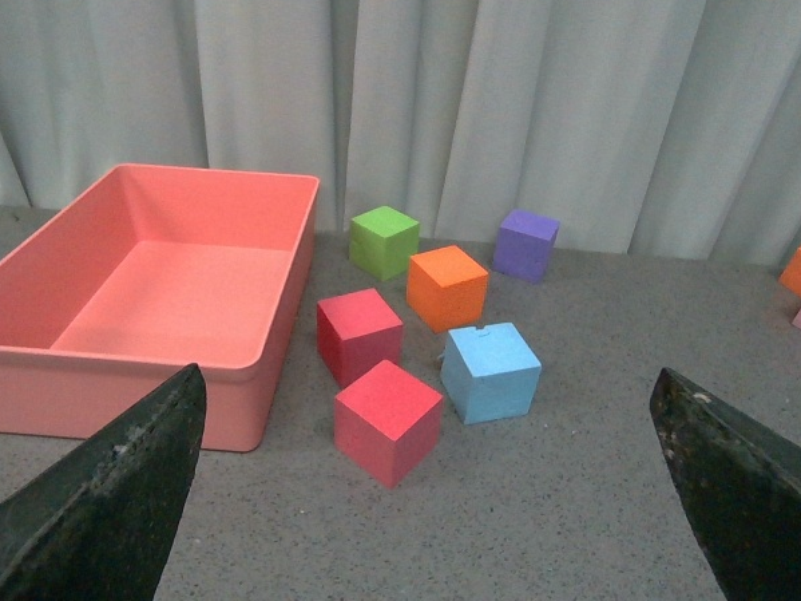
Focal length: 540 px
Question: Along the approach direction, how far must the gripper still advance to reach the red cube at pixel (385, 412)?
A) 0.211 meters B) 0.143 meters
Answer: A

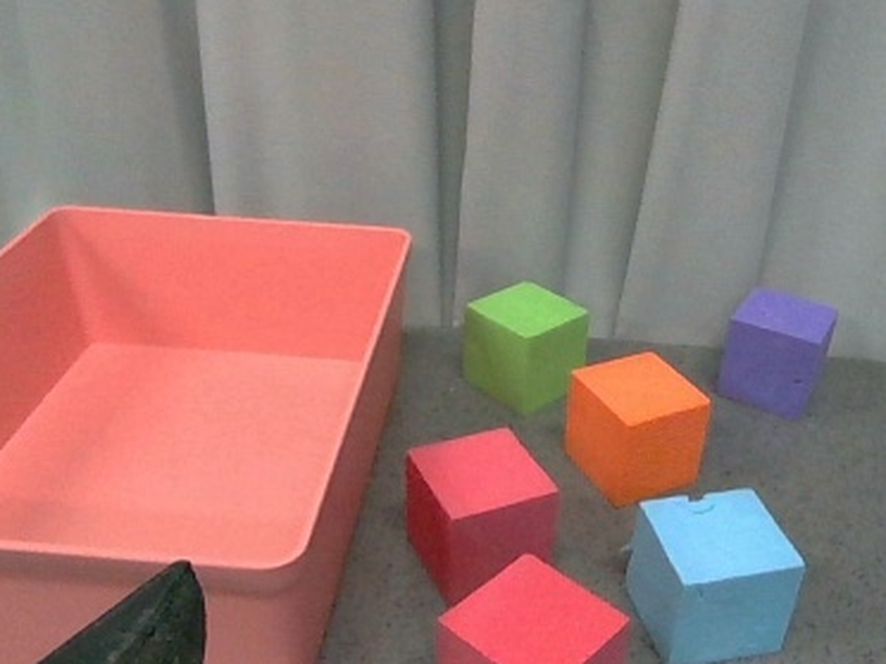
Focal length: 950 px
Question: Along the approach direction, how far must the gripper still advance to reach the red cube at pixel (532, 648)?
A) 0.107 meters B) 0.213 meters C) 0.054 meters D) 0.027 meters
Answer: B

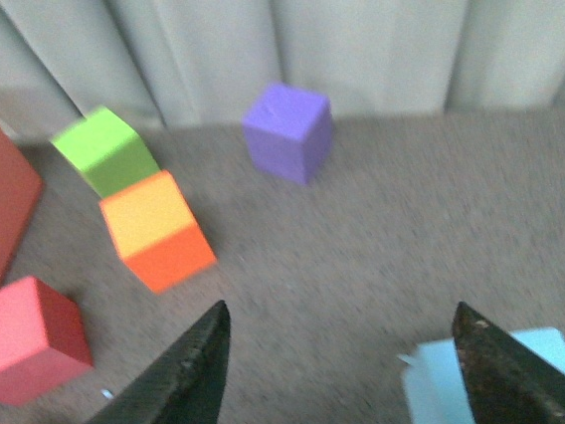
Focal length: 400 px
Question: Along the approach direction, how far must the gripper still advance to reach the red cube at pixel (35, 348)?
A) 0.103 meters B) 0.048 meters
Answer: A

